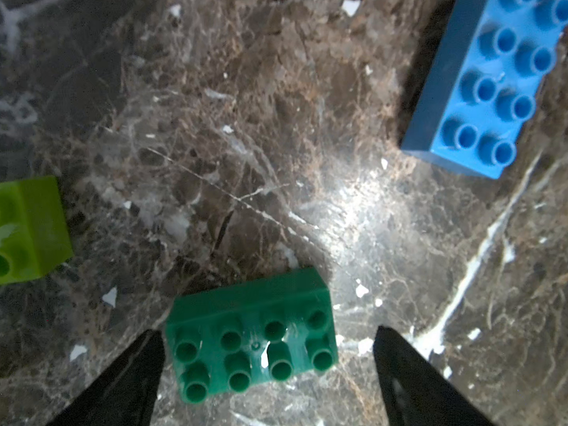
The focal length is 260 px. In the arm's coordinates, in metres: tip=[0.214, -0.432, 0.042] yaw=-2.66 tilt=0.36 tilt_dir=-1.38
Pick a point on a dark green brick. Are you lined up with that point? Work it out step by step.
Dark green brick: at (250, 342)
Spot straight below the gripper: (263, 330)
Gap right in the picture ≈ -0.005 m
Gap up in the picture ≈ -0.005 m
Picture right, in the arm's axes = (cos(yaw), sin(yaw)) = (cos(-2.66), sin(-2.66)) = (-0.886, -0.463)
Picture up, in the arm's axes = (-sin(yaw), cos(yaw)) = (0.463, -0.886)
Move = gap right · picture right + gap up · picture up = -0.005 · (-0.886, -0.463) + (-0.005) · (0.463, -0.886) = (0.002, 0.007) m
New position = tip + move = (0.214, -0.432) + (0.002, 0.007) = (0.216, -0.425) m
Distance to move = √(0.002² + 0.007²) = 0.007 m
Lined up (within 0.02 m)? 0.007 < 0.02, so yes
